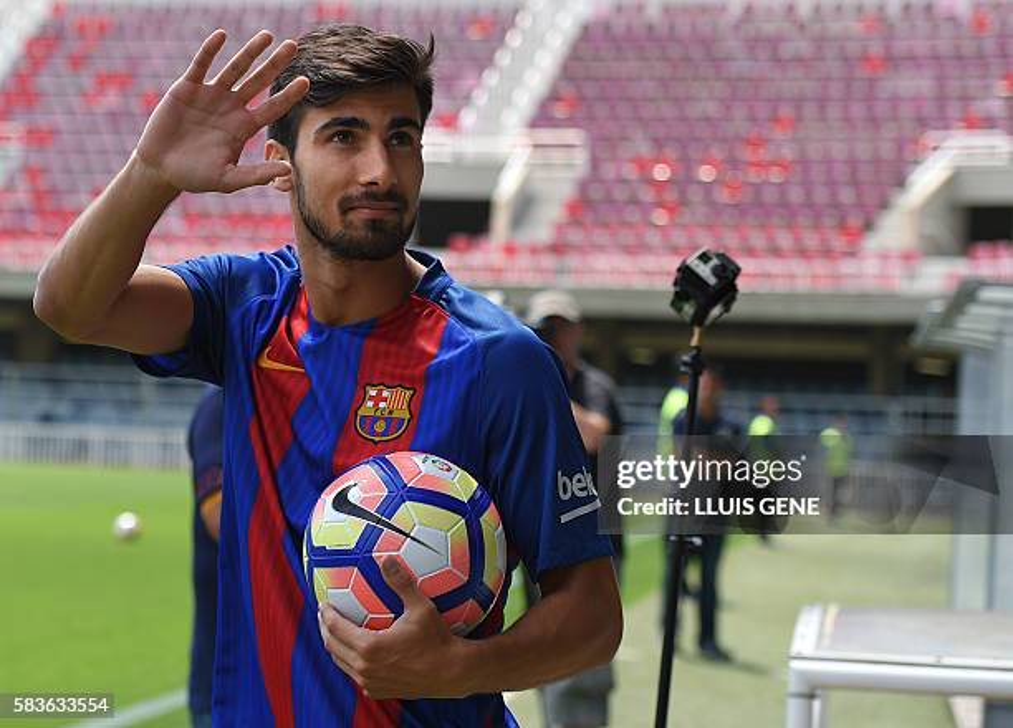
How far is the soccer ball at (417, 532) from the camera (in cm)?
240.0
